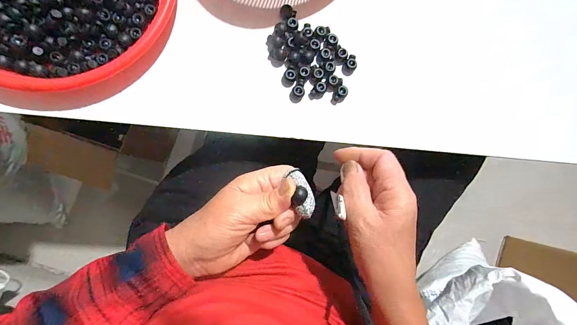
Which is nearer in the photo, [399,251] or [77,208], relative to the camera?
[399,251]

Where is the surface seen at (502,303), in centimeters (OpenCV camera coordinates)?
(42.4, 27.8, 56.3)

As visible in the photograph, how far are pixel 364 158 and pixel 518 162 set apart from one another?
87.8cm

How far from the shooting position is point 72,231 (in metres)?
0.78

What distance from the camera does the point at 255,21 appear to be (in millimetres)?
338

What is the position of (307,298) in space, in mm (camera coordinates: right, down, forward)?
(20, 139, 291)

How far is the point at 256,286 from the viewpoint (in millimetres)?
286

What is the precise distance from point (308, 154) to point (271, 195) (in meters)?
0.20

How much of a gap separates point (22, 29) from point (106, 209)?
677mm

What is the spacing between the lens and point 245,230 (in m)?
0.24

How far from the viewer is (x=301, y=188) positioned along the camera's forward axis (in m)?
0.24

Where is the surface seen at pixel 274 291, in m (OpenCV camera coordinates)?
(-0.014, 0.130, 0.287)

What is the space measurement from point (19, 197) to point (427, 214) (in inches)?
34.24

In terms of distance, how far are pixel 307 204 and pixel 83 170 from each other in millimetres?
775

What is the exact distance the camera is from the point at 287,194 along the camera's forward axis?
0.792 feet

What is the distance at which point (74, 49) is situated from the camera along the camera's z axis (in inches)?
11.64

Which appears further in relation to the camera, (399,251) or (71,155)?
(71,155)

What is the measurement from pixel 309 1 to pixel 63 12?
259 millimetres

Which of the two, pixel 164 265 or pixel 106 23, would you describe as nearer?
pixel 164 265

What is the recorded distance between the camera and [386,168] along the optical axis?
0.25m

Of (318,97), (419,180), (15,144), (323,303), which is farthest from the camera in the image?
(15,144)

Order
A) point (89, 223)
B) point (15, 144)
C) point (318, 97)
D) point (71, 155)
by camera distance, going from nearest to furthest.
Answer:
1. point (318, 97)
2. point (15, 144)
3. point (71, 155)
4. point (89, 223)

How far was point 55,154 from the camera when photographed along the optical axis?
0.70 metres
